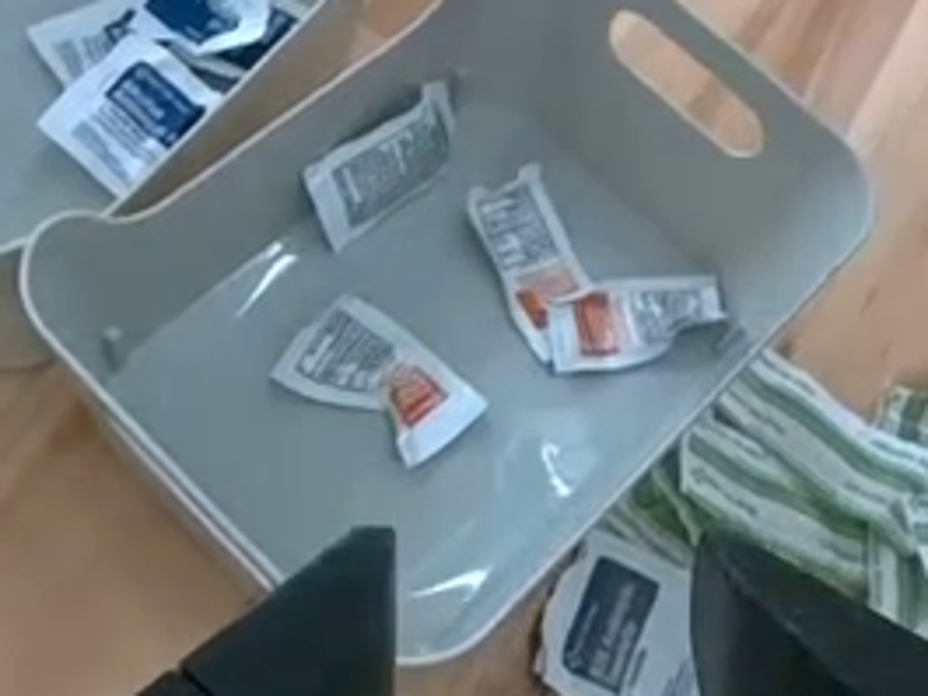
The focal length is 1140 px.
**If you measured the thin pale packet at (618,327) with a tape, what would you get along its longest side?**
6.0 centimeters

